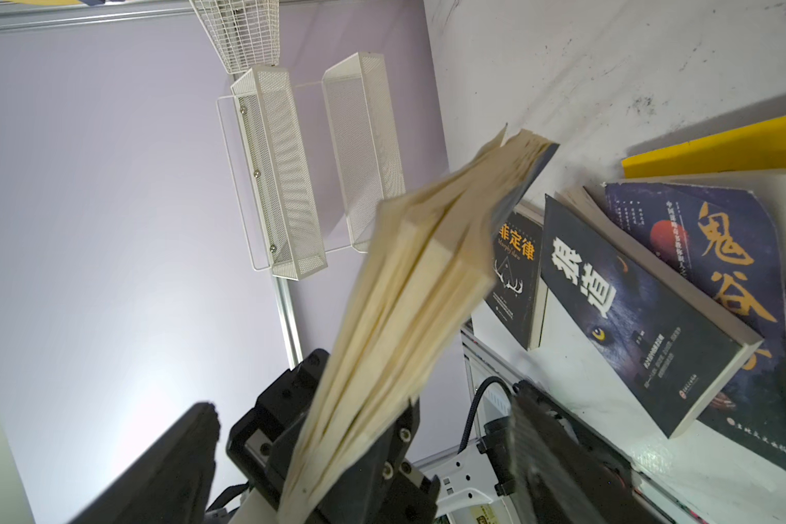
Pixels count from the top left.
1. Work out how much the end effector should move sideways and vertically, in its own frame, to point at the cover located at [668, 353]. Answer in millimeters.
Move 283 mm right and 154 mm down.
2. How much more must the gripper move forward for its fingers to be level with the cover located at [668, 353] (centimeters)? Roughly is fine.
I'd say 16 cm.
